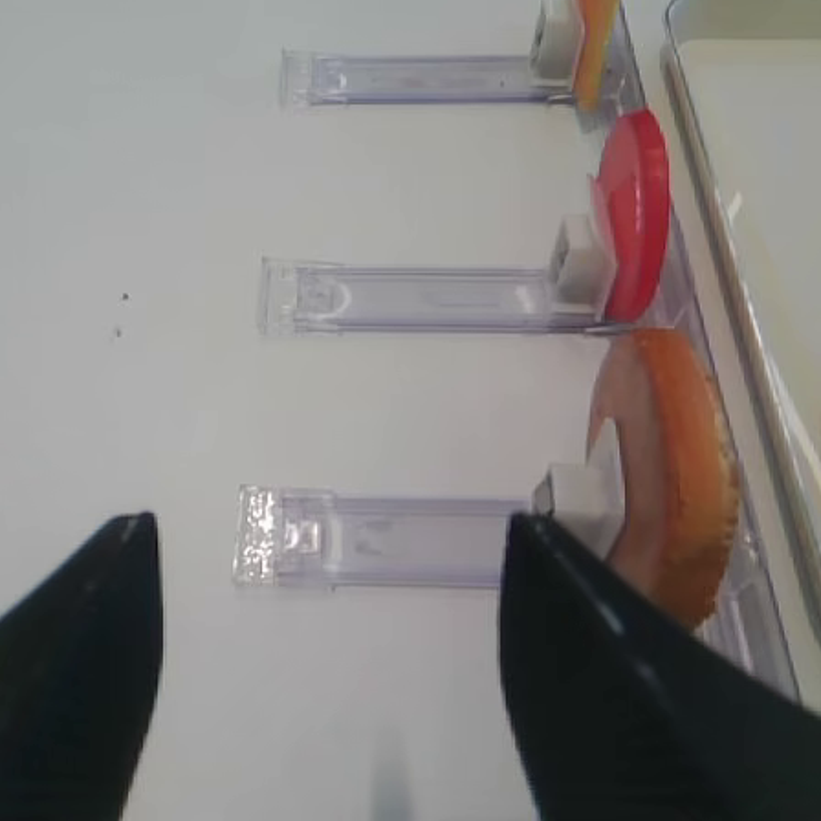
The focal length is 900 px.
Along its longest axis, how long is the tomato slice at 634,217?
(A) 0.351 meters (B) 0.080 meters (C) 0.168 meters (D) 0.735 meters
(B) 0.080 meters
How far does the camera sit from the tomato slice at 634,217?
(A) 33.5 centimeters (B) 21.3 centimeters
(A) 33.5 centimeters
